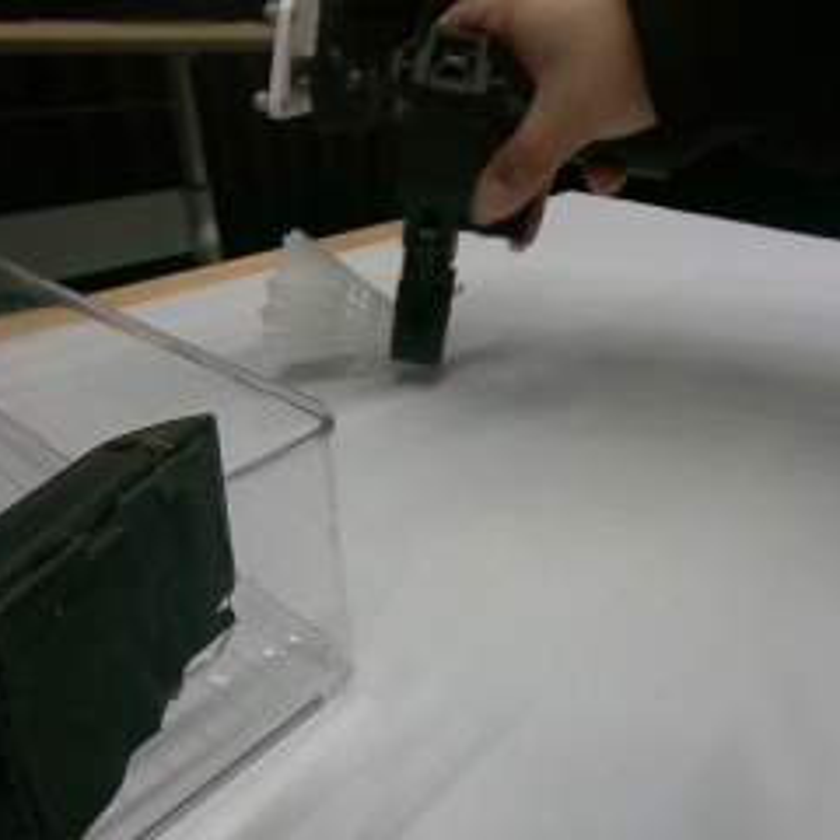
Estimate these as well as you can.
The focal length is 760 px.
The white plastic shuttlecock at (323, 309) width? It measures about 5.2 cm.
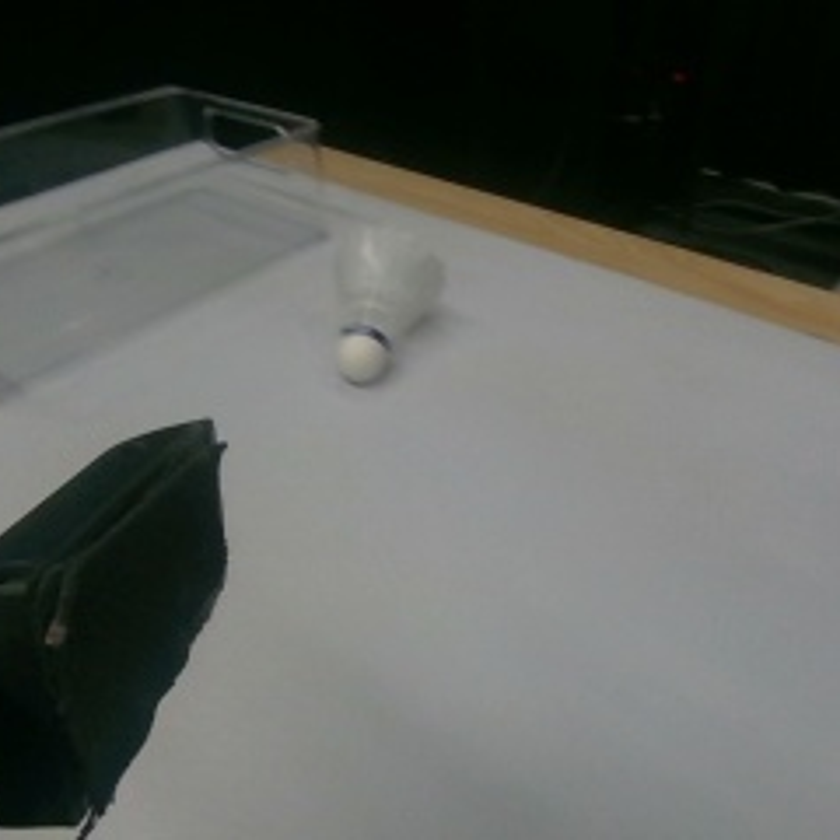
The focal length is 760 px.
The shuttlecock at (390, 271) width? It measures about 5.1 cm.
